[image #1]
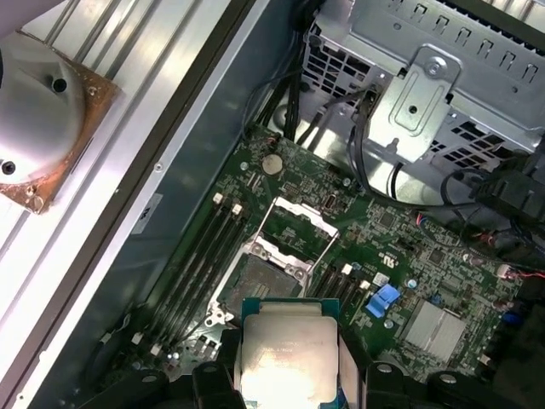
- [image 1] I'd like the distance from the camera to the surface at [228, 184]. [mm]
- 330 millimetres.
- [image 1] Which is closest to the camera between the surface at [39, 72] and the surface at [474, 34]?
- The surface at [474, 34].
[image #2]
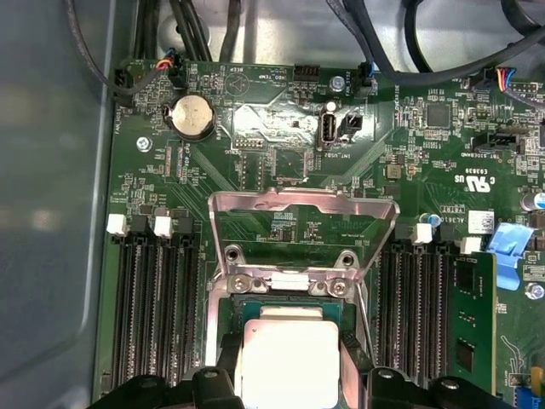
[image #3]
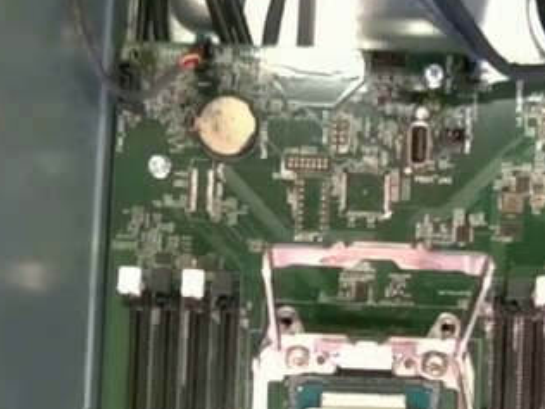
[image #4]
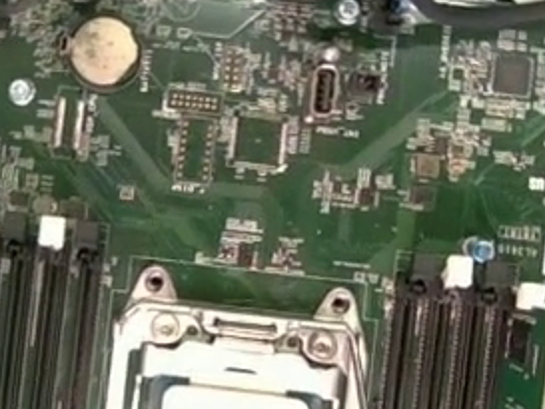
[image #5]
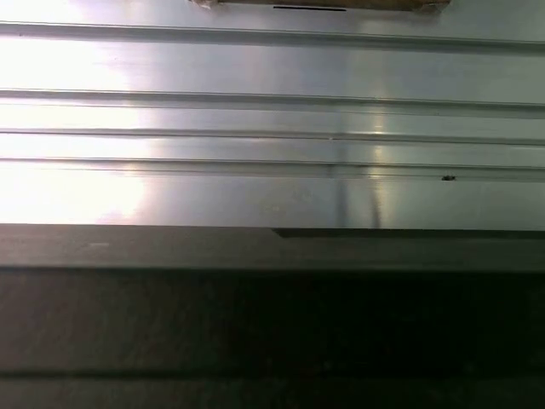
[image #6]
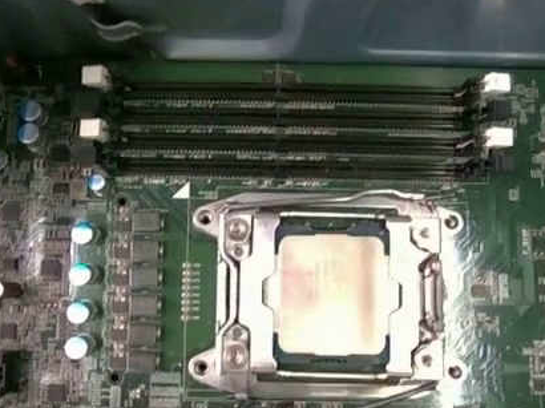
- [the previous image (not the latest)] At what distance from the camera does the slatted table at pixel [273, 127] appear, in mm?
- 206 millimetres.
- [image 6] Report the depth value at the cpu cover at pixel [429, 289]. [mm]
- 196 millimetres.
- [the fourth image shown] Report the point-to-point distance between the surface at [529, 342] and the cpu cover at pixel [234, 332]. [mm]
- 82 millimetres.
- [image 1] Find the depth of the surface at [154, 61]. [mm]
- 362 millimetres.
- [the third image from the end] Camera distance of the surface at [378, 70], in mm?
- 242 millimetres.
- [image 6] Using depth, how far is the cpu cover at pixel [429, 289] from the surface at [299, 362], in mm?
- 55 millimetres.
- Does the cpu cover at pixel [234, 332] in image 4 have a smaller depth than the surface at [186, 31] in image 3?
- Yes.
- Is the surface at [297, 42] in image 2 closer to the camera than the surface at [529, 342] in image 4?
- Yes.
